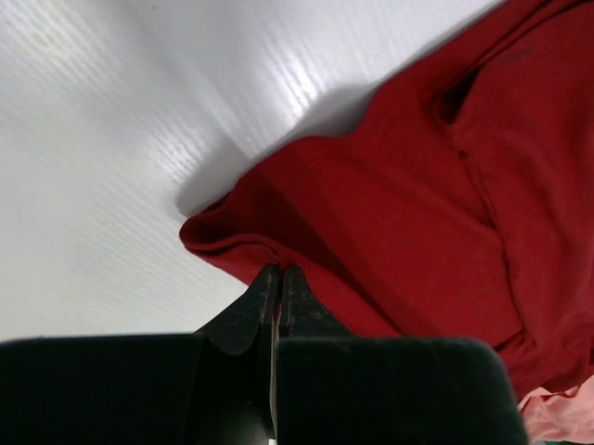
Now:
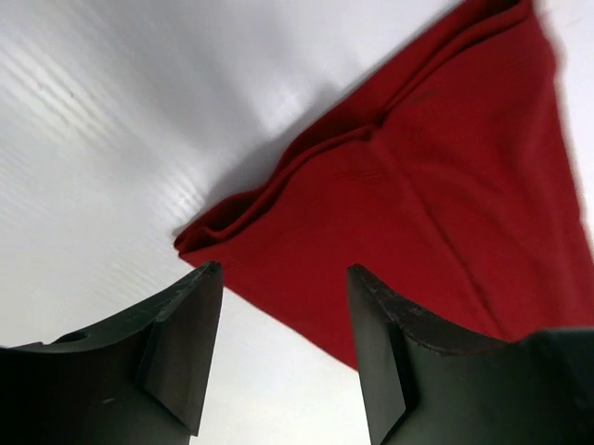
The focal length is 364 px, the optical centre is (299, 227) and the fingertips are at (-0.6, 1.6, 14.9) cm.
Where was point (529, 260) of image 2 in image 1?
[563, 239]
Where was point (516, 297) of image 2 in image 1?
[538, 274]
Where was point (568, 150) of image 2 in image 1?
out of view
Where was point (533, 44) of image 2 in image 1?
out of view
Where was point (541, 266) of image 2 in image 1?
[572, 246]
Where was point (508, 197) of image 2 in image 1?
[564, 174]
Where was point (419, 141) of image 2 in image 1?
[500, 104]
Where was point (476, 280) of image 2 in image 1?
[509, 254]
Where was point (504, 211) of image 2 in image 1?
[557, 188]
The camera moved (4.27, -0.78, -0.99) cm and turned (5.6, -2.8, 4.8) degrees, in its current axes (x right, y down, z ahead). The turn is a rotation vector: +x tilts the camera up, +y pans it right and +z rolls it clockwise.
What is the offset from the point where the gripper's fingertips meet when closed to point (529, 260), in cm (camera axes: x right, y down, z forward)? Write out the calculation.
Match in image 1: (563, 239)
Lens distortion: small
With the camera's turn undone = (563, 239) rotated by (-5.6, 2.8, -4.8) degrees = (594, 252)
Shift in x = 594 - 529 = 65 px
Pixels from centre = 594 - 299 = 295 px
Depth = (focal length * move right - pixels from centre * move ahead) / shift = (364 * 4.27 - 295 * (-0.99)) / 65 = (1554.28 - (-292.05)) / 65 = 1846.33 / 65 = 28.4 cm
Right of the camera: about 18.2 cm
Down from the camera: about 2.6 cm
From the fingertips = (right, down, depth) - fingertips = (18.2, 2.6, 28.4) - (-0.6, 1.6, 14.9) = (18.8, 1.0, 13.5) cm
Between the fingers? no
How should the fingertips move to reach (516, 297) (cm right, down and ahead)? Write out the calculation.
Match in image 1: (538, 274)
Lens distortion: small
With the camera's turn undone = (538, 274) rotated by (-5.6, 2.8, -4.8) degrees = (573, 291)
Shift in x = 573 - 516 = 57 px
Pixels from centre = 573 - 299 = 274 px
Depth = (focal length * move right - pixels from centre * move ahead) / shift = (364 * 4.27 - 274 * (-0.99)) / 57 = (1554.28 - (-271.26)) / 57 = 1825.54 / 57 = 32.0 cm
Right of the camera: about 19.3 cm
Down from the camera: about 6.2 cm
From the fingertips = (right, down, depth) - fingertips = (19.3, 6.2, 32.0) - (-0.6, 1.6, 14.9) = (19.9, 4.6, 17.1) cm
Between the fingers? no
